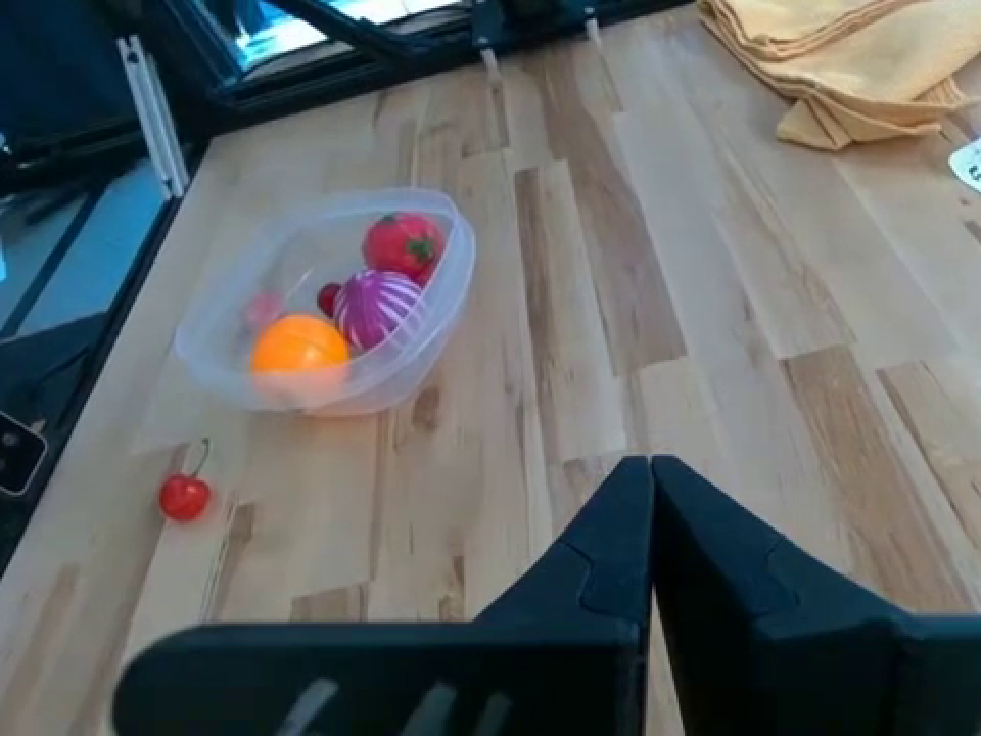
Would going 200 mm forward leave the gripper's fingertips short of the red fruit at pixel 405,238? yes
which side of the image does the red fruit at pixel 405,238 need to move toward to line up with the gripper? right
